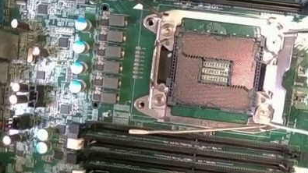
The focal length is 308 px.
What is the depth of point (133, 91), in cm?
21.2
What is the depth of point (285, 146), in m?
0.21
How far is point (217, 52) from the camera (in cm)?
20.5
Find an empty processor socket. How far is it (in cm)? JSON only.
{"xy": [208, 71], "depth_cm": 20.7}
